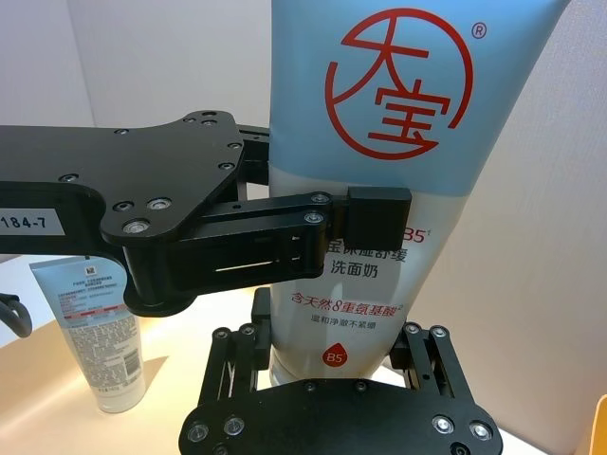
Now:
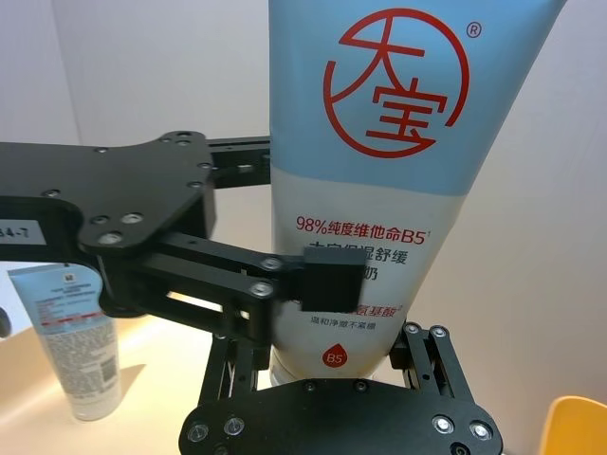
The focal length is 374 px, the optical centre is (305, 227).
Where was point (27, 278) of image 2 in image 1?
[48, 271]
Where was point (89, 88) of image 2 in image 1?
[103, 79]
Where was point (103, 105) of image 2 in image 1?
[118, 96]
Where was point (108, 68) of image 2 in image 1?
[122, 58]
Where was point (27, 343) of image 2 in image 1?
[50, 337]
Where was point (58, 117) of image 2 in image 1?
[73, 109]
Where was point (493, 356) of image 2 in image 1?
[529, 347]
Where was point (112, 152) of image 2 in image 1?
[133, 133]
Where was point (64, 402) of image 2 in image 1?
[88, 394]
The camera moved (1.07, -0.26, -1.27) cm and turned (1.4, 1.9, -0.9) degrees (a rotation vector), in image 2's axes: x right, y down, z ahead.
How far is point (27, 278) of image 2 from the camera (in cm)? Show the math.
Match in image 1: (48, 271)
Lens distortion: small
Corrected for the turn = (48, 271) rotated by (-1.4, -1.9, 0.9) degrees = (28, 277)
Disparity in x = 28 - 27 = 1 px, too small to triangulate
Estimated depth ≈ 30.3 cm
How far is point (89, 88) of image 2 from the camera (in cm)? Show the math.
Match in image 1: (103, 79)
Lens distortion: small
Corrected for the turn = (103, 79) rotated by (-1.4, -1.9, 0.9) degrees = (91, 84)
Disparity in y = 84 - 88 = -4 px, too small to triangulate
Estimated depth ≈ 58.6 cm
